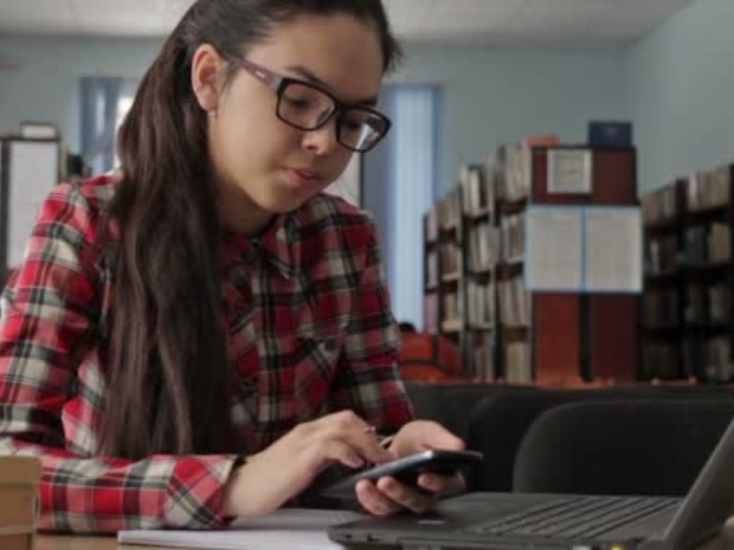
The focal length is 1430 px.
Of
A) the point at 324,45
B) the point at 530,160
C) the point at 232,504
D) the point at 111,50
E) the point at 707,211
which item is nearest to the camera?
the point at 232,504

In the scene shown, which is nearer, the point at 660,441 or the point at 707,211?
the point at 660,441

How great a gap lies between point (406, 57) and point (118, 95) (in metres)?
11.8

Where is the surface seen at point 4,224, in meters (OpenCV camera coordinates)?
(-2.28, -0.32, 9.02)

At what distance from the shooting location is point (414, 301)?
519 inches

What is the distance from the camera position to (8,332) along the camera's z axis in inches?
50.9

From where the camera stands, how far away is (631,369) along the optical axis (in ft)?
25.5

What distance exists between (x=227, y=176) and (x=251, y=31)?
0.14 meters

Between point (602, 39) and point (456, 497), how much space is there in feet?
39.6

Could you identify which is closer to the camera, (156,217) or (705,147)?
(156,217)

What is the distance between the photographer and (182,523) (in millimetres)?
1106

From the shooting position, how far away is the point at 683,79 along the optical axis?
11.6 metres

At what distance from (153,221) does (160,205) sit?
0.8 inches

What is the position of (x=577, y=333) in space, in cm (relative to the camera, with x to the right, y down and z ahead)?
(116, 32, 793)

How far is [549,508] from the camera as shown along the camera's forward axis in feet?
3.43

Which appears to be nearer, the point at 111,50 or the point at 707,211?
the point at 707,211

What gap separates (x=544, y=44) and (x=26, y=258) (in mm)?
12190

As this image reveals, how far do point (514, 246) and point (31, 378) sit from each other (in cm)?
769

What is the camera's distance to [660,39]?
40.3 feet

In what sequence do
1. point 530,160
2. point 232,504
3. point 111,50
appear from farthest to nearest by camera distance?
point 111,50 > point 530,160 > point 232,504

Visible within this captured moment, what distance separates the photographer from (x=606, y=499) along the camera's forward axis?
1146mm

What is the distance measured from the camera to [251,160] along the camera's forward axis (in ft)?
4.28

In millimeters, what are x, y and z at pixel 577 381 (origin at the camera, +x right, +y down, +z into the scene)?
(1009, 514, 6886)
